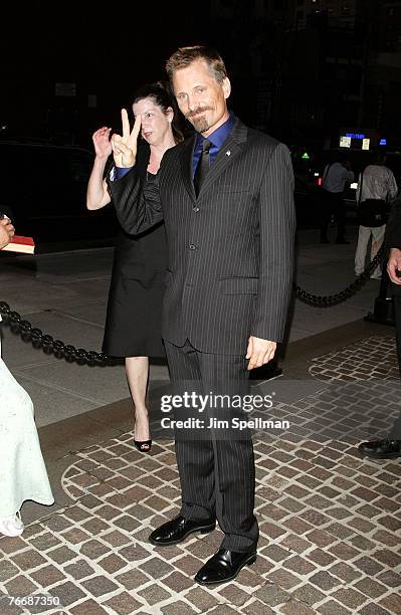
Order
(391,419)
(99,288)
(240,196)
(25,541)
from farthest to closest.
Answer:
(99,288), (391,419), (25,541), (240,196)

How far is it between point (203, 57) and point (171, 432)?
104 inches

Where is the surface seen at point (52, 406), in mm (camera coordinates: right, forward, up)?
(-1066, 5035, -715)

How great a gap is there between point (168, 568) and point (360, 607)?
88 centimetres

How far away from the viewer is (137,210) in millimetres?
3195

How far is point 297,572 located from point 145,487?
107 cm

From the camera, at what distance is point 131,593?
3.08 metres

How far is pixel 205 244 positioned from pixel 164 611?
1571mm

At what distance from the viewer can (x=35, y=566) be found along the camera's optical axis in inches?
127

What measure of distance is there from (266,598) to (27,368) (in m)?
3.27

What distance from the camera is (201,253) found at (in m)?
2.97

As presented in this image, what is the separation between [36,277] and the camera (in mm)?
8914

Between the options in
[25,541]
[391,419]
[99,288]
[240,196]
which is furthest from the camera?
[99,288]

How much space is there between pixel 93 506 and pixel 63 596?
0.76 meters

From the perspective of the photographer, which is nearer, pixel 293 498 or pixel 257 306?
pixel 257 306

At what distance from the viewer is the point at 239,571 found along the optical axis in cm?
326

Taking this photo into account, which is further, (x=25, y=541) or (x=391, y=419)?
(x=391, y=419)

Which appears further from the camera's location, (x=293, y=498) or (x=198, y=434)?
(x=293, y=498)

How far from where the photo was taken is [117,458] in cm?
432

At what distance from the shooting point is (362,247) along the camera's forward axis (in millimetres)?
10305

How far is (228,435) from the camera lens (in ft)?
10.2

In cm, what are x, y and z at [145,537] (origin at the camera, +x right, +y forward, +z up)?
(-28, 352, -116)

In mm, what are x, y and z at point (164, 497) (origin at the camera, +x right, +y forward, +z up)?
(-202, 3896, -1064)
